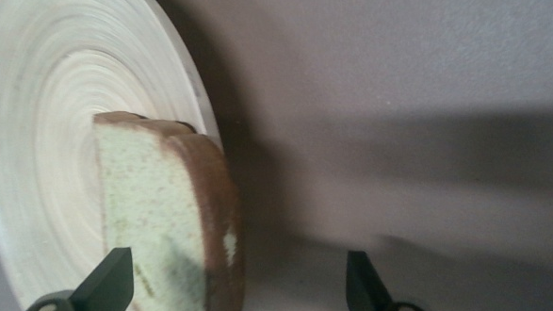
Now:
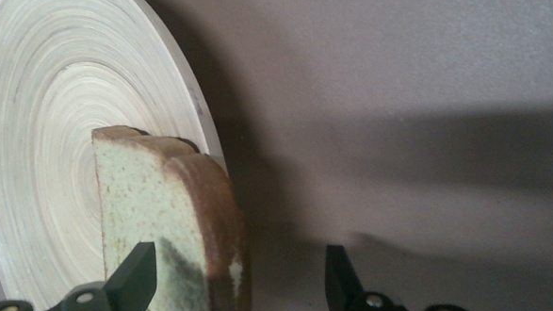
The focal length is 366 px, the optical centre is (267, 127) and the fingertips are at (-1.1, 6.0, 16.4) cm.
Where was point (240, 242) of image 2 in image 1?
[234, 214]
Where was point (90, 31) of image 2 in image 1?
[92, 19]
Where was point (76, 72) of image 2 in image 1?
[77, 59]
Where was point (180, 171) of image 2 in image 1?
[178, 148]
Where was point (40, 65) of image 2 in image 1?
[41, 53]
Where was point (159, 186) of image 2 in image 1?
[158, 164]
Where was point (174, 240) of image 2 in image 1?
[172, 215]
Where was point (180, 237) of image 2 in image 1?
[177, 211]
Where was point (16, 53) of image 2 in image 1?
[18, 41]
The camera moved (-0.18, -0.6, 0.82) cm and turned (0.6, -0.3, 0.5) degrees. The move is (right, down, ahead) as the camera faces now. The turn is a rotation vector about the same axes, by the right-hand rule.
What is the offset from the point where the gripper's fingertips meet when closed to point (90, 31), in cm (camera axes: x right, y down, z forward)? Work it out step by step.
Same point in image 1: (92, 19)
Lens distortion: small
Without the rotation = (92, 19) rotated by (-0.6, 0.3, -0.5) degrees = (94, 25)
Shift in y = 25 − 31 = -6 px, too small to triangulate
Depth by eye ≈ 22.8 cm
Right of the camera = (x − centre x) × depth / focal length = (90 − 267) × 22.8 / 366 = -11.0 cm
Down from the camera = (y − centre y) × depth / focal length = (31 − 127) × 22.8 / 366 = -6.0 cm
Offset = (right, down, depth) − fingertips = (-11.0, -6.0, 22.8) − (-1.1, 6.0, 16.4) = (-9.9, -12.0, 6.4) cm
Is that point where the fingertips would close? no
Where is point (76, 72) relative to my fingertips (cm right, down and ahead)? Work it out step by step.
Same point in image 1: (77, 59)
Lens distortion: small
Without the rotation = (77, 59) rotated by (-0.6, 0.3, -0.5) degrees = (79, 65)
Shift in y = 65 − 72 = -7 px, too small to triangulate
Depth by eye ≈ 26.1 cm
Right of the camera = (x − centre x) × depth / focal length = (76 − 267) × 26.1 / 366 = -13.6 cm
Down from the camera = (y − centre y) × depth / focal length = (72 − 127) × 26.1 / 366 = -3.9 cm
Offset = (right, down, depth) − fingertips = (-13.6, -3.9, 26.1) − (-1.1, 6.0, 16.4) = (-12.5, -9.9, 9.7) cm
Is that point where the fingertips would close? no
